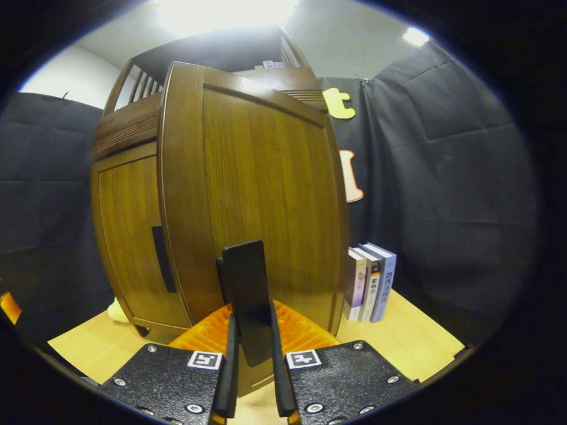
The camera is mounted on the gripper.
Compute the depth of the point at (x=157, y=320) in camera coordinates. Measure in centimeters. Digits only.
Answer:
31.9
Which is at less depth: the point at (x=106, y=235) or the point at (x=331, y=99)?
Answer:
point at (x=106, y=235)
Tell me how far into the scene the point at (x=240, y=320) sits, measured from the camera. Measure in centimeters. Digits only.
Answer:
11.4
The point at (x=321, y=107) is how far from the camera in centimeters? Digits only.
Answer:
30.4
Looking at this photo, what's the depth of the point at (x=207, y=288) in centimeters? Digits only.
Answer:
13.7
